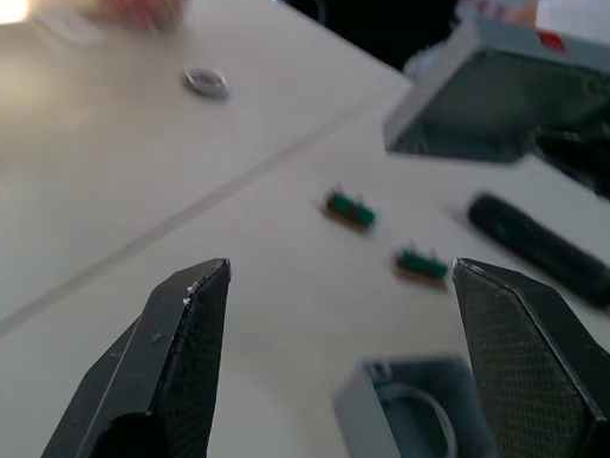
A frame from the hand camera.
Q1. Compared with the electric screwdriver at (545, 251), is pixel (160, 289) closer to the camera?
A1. Yes.

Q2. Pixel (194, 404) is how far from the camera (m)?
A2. About 0.070 m.

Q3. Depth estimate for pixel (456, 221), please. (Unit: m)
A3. About 0.482 m.

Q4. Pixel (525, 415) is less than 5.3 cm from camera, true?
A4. No.

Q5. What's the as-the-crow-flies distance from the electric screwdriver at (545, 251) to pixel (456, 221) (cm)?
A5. About 8.9 cm.

